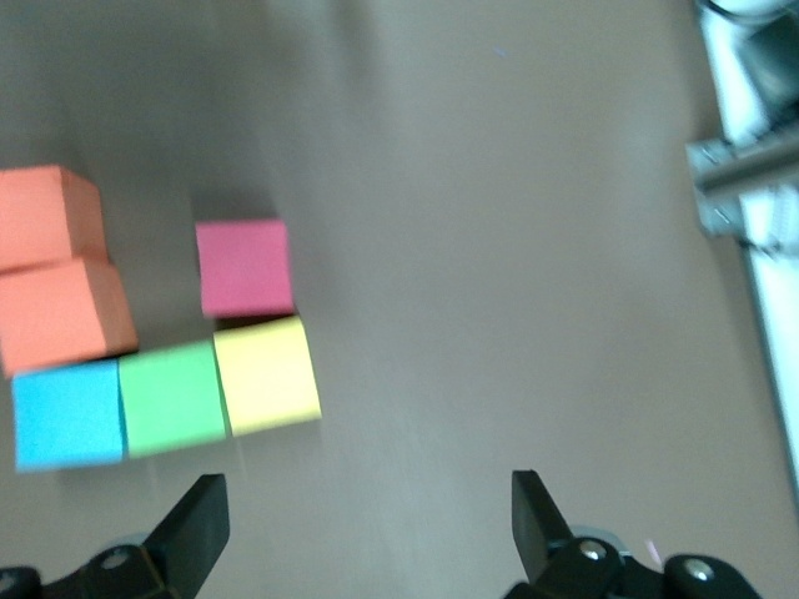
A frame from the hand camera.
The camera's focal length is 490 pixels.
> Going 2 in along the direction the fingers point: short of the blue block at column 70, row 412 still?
yes
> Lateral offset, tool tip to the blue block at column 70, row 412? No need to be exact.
left by 20 cm
